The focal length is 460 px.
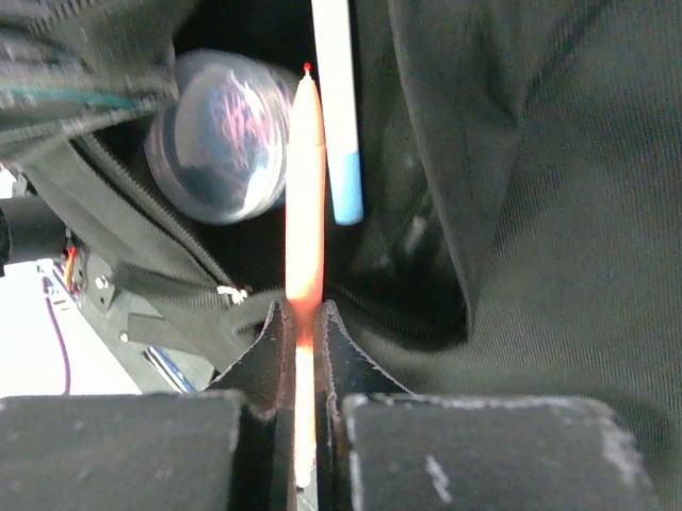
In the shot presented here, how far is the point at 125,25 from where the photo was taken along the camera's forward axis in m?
0.101

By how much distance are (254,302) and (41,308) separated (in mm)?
443

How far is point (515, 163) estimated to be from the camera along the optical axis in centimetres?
14.7

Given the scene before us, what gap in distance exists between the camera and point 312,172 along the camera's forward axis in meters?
0.130

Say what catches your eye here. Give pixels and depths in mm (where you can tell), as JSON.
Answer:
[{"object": "blue cap", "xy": [347, 192], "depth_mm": 190}, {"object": "clear round container", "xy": [221, 137]}, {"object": "orange pencil", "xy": [305, 202], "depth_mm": 132}]

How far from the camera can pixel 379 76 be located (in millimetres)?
166

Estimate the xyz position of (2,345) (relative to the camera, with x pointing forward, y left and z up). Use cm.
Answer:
(56.4, 43.7, -11.6)

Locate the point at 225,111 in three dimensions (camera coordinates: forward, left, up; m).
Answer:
(0.167, 0.043, 0.053)

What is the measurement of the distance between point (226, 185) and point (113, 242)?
86 mm

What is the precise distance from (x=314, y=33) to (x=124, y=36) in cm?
8.0

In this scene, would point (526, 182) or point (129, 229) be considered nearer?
point (526, 182)

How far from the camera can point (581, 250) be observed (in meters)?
0.153

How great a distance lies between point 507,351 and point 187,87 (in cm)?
15.8

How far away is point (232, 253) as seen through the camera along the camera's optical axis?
0.612 feet

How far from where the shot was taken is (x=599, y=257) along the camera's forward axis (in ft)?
0.497

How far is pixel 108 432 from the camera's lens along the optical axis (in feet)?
0.104

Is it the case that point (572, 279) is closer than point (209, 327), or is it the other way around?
point (572, 279)

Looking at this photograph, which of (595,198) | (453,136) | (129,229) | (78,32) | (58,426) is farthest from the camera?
(129,229)
